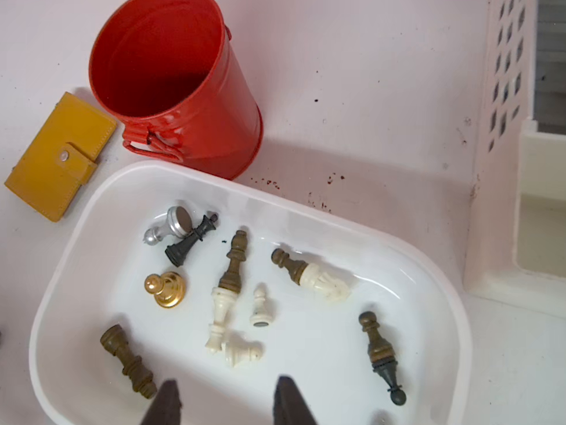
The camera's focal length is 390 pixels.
Robot, is the tall white perforated file organiser seen at (516, 9) under 200mm from your finger tips? (yes/no)
No
If the end effector travels 200mm straight along where it's pointed, does it stop short of the mustard-yellow snap wallet seen at (61, 157)? (yes/no)
Yes
Do I correct left or right to get aligned with the mustard-yellow snap wallet seen at (61, 157)?
Left
